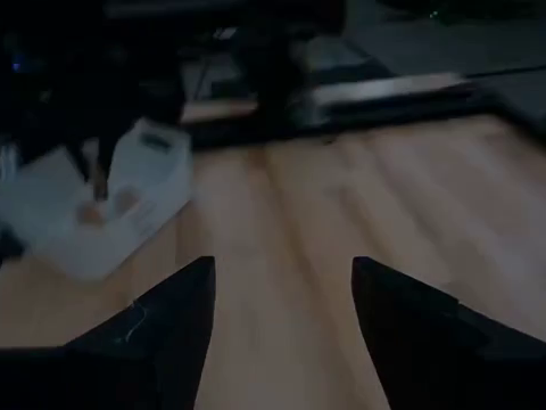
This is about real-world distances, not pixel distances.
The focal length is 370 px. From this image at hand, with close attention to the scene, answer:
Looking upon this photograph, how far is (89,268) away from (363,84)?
22.77 inches

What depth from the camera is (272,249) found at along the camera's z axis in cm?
40.9

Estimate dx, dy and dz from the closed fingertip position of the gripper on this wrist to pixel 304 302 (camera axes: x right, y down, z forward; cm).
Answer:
(2.5, 7.4, 24.6)

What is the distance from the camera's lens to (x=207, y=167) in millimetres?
540

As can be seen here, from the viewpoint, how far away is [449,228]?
16.85 inches

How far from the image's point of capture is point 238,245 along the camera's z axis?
41.5cm

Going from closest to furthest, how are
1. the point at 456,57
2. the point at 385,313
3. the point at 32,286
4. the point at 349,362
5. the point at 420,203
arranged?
the point at 385,313
the point at 349,362
the point at 32,286
the point at 420,203
the point at 456,57

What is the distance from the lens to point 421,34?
335.0 centimetres

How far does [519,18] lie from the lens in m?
3.559

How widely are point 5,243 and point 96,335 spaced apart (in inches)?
18.42

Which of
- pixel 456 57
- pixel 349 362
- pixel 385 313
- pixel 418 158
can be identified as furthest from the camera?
pixel 456 57

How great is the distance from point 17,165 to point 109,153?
0.160 metres

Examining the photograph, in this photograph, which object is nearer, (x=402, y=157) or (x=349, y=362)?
(x=349, y=362)

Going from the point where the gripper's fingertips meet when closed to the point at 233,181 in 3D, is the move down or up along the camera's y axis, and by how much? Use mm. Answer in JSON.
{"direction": "up", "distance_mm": 51}

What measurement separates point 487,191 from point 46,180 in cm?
52.9

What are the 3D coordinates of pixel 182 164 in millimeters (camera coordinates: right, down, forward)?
(-109, -49, 441)

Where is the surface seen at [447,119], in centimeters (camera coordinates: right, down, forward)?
(28.7, -14.2, 62.7)

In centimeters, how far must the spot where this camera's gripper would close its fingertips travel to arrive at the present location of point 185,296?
4.0

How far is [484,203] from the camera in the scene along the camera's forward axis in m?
0.460

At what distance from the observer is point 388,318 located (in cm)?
8.6

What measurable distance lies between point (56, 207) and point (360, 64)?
280.3 cm

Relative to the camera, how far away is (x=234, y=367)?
307 millimetres

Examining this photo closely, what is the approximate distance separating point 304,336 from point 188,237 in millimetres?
179

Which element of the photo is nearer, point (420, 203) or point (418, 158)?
point (420, 203)

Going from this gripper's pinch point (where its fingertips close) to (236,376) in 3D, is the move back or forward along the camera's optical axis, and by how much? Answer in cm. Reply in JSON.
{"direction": "forward", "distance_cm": 19.1}

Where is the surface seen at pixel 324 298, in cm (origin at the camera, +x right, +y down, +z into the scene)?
(4.9, 9.0, 35.8)

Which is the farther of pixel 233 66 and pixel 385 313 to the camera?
pixel 233 66
